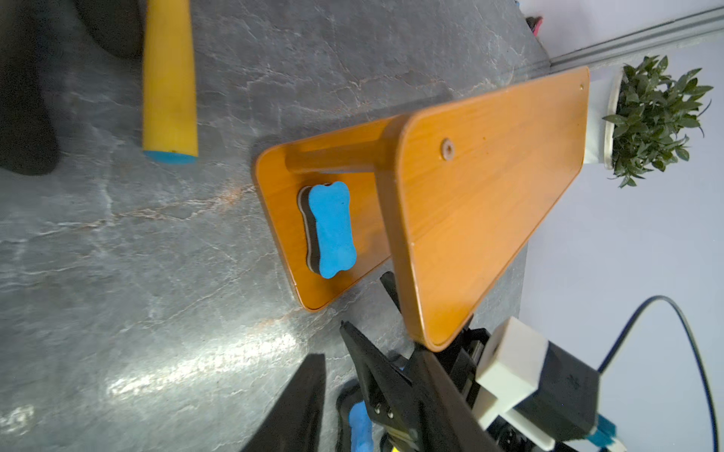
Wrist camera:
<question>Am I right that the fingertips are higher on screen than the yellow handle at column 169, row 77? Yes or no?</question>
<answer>no</answer>
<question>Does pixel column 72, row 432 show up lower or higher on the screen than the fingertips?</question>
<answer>lower</answer>
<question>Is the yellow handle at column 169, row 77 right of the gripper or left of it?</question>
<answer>left</answer>
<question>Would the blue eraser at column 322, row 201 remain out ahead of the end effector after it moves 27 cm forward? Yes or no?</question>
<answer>no</answer>
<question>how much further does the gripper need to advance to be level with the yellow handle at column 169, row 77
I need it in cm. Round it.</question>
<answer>9 cm</answer>
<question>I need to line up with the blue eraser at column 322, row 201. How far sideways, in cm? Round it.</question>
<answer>3 cm to the left</answer>
